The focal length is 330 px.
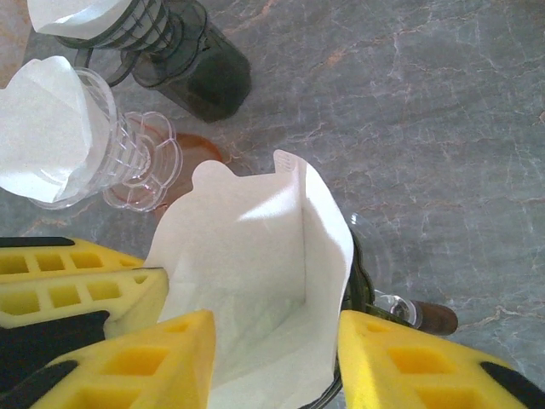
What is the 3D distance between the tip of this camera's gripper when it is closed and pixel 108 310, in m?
0.057

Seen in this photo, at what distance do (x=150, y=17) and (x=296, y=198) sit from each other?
20.8 centimetres

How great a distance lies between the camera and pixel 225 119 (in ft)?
1.274

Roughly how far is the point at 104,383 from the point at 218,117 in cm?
35.1

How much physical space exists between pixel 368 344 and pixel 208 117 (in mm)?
348

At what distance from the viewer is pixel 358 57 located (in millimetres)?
338

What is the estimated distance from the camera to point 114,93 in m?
0.464

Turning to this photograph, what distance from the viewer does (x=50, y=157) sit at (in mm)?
220

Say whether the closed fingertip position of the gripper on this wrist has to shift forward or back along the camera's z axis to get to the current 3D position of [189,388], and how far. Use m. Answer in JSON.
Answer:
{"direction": "back", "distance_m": 0.023}

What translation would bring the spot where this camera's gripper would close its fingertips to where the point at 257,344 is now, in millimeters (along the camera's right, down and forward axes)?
(-8, 25, 47)

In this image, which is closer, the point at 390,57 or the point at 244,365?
the point at 244,365

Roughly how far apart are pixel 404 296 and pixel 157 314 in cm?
22.8

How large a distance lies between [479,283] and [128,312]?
272 mm

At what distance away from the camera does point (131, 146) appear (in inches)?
10.07

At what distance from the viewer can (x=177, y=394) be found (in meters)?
0.063

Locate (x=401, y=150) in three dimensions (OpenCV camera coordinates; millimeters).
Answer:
(117, -48, 309)

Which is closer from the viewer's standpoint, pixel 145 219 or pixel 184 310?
pixel 184 310

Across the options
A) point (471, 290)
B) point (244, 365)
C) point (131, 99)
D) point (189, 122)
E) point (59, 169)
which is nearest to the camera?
point (244, 365)

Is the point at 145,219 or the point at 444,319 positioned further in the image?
the point at 145,219

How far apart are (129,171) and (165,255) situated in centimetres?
15.8

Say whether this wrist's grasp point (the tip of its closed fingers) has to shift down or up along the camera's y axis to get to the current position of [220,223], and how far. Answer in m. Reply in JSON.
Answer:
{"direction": "up", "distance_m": 0.026}

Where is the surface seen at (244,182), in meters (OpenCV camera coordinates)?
(-0.012, -0.007, 0.130)

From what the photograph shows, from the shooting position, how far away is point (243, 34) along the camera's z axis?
1.299ft

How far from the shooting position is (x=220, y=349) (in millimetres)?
138

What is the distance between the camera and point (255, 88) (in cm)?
37.9

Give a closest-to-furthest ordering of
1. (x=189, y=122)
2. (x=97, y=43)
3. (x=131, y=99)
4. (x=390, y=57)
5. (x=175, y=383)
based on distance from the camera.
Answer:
(x=175, y=383) → (x=97, y=43) → (x=390, y=57) → (x=189, y=122) → (x=131, y=99)

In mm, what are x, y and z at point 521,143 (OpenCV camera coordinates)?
(204, -48, 274)
